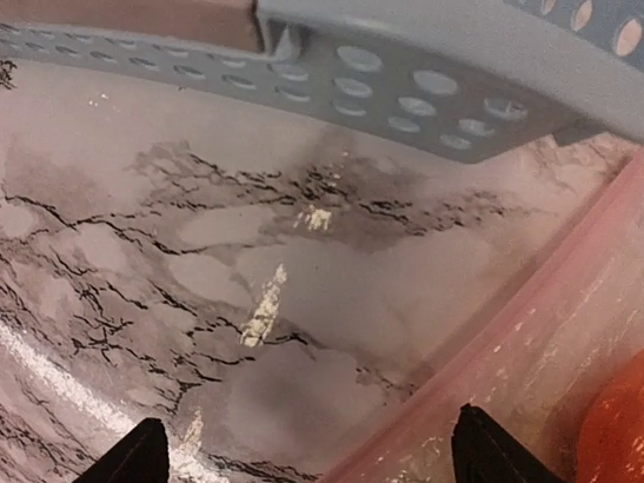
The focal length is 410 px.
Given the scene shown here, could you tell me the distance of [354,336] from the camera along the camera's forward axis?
121 mm

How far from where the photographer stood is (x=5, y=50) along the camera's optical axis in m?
0.11

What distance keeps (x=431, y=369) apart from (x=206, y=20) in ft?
0.37

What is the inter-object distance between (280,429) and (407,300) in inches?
2.25

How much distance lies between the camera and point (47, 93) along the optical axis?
12.2 cm

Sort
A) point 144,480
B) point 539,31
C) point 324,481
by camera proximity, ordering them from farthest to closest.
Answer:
point 324,481
point 144,480
point 539,31

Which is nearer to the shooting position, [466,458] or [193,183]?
[466,458]

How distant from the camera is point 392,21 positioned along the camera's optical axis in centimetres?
4.0

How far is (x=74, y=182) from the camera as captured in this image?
121 mm

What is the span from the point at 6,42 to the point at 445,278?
0.556ft

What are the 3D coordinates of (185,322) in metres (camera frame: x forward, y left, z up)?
(0.120, 0.042, -0.025)

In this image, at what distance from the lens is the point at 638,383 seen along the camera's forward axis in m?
0.09

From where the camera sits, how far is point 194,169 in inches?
4.81

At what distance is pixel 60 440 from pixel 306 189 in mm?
129

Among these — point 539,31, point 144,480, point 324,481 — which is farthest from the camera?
point 324,481

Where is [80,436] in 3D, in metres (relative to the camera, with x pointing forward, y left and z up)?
(0.118, 0.087, -0.071)

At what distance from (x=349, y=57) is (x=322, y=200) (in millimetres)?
58

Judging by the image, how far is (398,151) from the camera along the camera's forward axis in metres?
0.12

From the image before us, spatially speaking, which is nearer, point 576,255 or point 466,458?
point 466,458

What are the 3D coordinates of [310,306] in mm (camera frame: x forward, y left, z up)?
(121, 3, -20)

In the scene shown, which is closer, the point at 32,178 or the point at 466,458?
the point at 466,458

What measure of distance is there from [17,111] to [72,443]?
12.9 centimetres

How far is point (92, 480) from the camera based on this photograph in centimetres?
6.1
